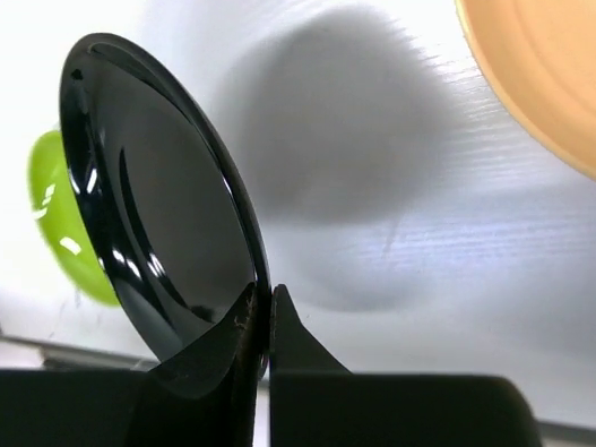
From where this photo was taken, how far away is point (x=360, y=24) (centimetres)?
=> 20.2 cm.
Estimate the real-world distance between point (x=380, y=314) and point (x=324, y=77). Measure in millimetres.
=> 129 mm.
